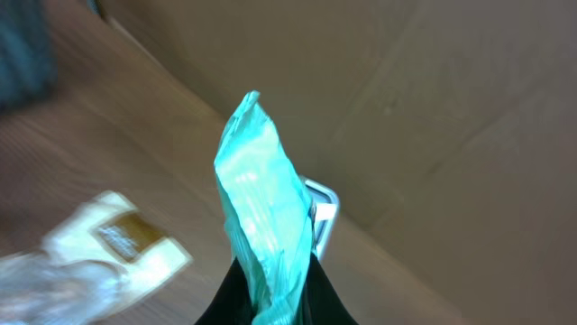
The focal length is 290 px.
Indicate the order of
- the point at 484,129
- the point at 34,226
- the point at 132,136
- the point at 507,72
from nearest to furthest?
the point at 507,72 < the point at 484,129 < the point at 34,226 < the point at 132,136

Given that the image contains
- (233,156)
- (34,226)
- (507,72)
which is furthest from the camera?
(34,226)

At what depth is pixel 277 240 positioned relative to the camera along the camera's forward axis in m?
0.074

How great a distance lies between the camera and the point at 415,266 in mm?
507

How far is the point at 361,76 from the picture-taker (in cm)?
38.9

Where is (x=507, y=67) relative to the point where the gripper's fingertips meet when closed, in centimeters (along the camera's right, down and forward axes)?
(22.0, -12.8, 19.3)

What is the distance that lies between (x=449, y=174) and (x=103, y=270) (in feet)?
1.484

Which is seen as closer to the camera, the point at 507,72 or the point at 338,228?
the point at 507,72

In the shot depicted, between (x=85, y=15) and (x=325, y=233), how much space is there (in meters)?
0.730

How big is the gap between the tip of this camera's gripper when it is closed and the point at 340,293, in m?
0.394

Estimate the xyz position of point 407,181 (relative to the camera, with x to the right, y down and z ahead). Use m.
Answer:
(0.179, 0.031, 0.431)

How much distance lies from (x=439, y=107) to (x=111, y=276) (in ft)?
1.449

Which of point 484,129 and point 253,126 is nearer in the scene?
point 253,126

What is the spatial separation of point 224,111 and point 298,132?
18.8 centimetres

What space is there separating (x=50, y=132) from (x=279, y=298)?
1.817 feet

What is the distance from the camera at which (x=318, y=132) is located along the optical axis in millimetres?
487

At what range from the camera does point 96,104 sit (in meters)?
0.528

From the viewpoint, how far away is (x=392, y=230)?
1.632ft

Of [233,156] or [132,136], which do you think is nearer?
[233,156]

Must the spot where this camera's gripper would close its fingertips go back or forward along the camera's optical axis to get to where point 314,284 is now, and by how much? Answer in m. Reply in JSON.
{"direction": "back", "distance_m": 0.023}

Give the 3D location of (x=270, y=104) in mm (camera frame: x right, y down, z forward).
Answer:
(-29, -102, 525)

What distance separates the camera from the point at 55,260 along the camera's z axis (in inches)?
13.29

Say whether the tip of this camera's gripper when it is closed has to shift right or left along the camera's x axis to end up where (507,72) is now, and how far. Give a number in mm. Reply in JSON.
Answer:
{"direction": "right", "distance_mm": 222}

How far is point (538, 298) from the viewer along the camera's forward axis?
39.9 cm

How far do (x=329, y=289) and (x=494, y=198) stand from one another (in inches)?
15.23

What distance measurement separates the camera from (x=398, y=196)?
0.454m

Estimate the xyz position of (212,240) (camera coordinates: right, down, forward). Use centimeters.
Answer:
(-11.0, 11.9, 43.5)
